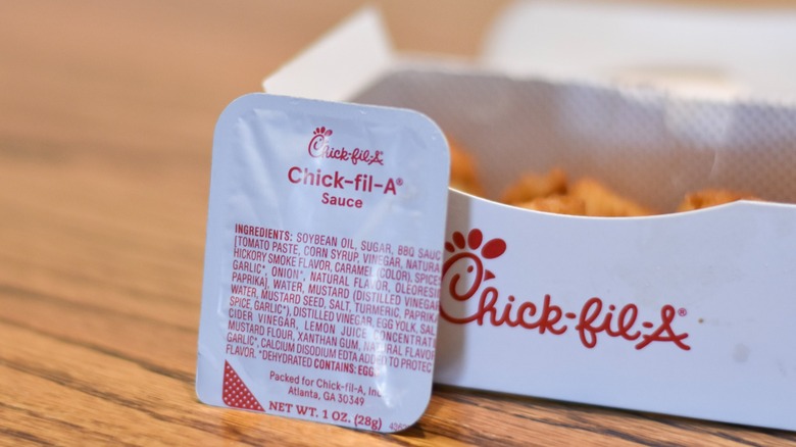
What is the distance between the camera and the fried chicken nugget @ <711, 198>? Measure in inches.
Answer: 11.9 in
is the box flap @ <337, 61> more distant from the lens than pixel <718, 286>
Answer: yes
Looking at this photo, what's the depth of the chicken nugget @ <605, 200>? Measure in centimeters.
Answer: 32.2 cm
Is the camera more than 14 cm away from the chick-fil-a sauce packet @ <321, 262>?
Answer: yes
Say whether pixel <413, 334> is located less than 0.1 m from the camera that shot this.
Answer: no
